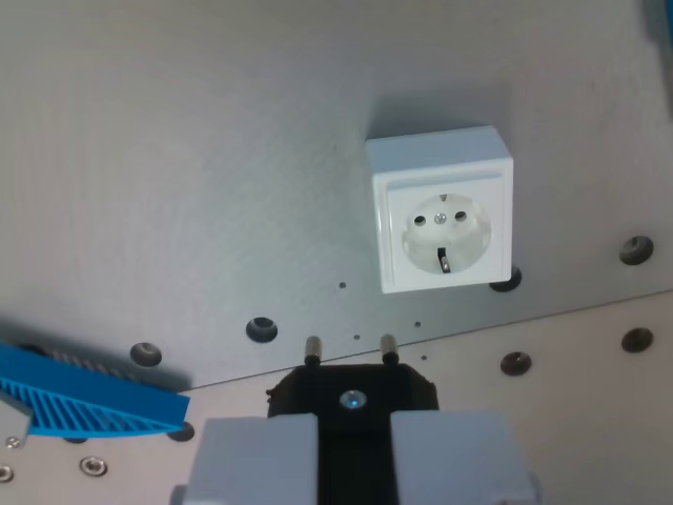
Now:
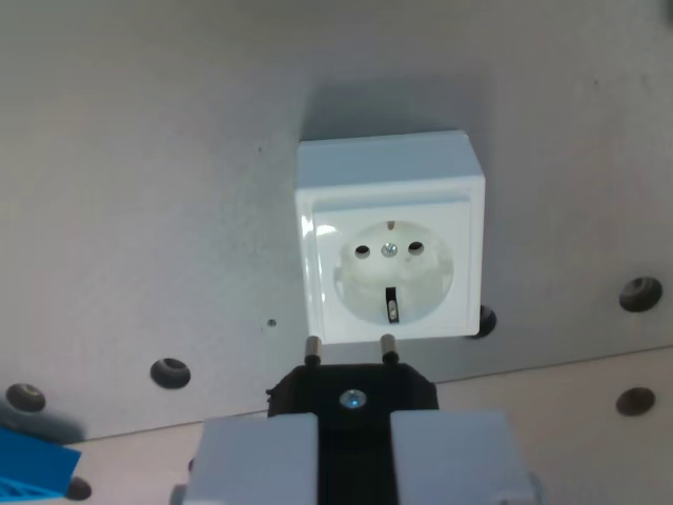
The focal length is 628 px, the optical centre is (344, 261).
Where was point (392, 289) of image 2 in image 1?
[443, 249]
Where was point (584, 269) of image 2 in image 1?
[590, 232]
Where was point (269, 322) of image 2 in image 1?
[341, 284]
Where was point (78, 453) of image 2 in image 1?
[188, 398]
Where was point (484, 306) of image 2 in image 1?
[511, 265]
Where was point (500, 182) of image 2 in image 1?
[521, 165]
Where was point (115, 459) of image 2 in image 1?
[215, 404]
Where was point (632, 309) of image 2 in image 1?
[629, 263]
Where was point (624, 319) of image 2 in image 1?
[622, 271]
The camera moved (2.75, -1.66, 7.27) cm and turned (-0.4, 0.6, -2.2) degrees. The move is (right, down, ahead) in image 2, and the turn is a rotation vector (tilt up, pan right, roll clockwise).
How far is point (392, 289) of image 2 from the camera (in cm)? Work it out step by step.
In image 1: (443, 249)
Lens distortion: small
Corrected for the turn = (443, 249) rotated by (0.4, -0.6, 2.2) degrees = (437, 248)
Disparity in x = 437 - 392 = 45 px
Pixels from centre = 437 - 344 = 93 px
Depth = (focal length * move right - pixels from centre * move ahead) / disparity = (628 * 2.75 - 93 * 7.27) / 45 = (1727 - 676.11) / 45 = 1050.89 / 45 = 23.4 cm
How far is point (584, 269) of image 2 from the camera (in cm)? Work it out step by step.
In image 1: (590, 232)
Lens distortion: small
Corrected for the turn = (590, 232) rotated by (0.4, -0.6, 2.2) degrees = (584, 237)
Disparity in y = 237 - 269 = -32 px
Pixels from centre = 237 - 261 = -24 px
Depth = (focal length * move down - pixels from centre * move ahead) / disparity = (628 * (-1.66) - (-24) * 7.27) / (-32) = (-1042.48 - (-174.48)) / (-32) = -868 / (-32) = 27.1 cm
